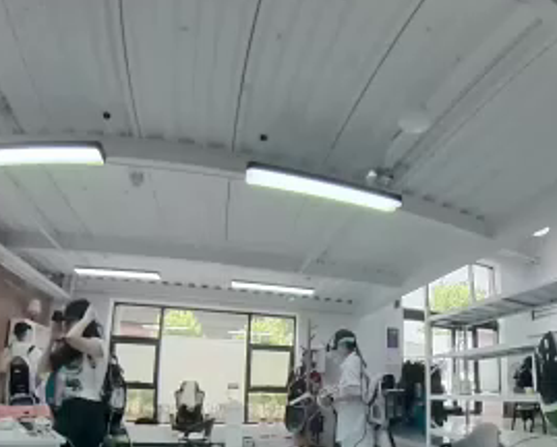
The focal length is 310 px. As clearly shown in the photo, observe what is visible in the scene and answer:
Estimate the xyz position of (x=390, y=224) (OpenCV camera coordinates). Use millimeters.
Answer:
(1232, -33, 3466)

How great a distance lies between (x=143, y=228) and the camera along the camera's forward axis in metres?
3.986

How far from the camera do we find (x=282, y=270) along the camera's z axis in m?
4.365

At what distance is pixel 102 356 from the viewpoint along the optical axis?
187.3cm

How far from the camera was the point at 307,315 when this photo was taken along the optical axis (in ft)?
18.673

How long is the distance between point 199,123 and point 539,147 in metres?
2.549

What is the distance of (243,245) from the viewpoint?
167.91 inches

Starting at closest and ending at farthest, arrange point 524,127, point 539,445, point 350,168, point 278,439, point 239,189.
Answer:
point 539,445 < point 524,127 < point 350,168 < point 239,189 < point 278,439

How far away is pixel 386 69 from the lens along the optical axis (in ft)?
6.177

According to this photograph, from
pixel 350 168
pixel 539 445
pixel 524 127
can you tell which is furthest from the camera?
pixel 350 168

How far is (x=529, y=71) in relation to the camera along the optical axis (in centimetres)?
156.9

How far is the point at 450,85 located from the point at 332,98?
2.464 ft

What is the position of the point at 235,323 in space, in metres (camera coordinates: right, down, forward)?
(-0.847, 1.769, 5.687)

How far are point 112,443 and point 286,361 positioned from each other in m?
4.066

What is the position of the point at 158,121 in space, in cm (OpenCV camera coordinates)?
(-88.6, -77.1, 249.0)

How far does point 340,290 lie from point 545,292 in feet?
12.285

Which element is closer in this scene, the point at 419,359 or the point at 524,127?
the point at 524,127

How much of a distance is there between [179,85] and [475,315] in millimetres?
3107

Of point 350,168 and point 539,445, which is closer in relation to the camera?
point 539,445

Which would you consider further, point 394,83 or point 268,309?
point 268,309

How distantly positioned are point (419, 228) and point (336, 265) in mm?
1494

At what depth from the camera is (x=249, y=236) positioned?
404.6cm

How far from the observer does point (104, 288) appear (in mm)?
5653
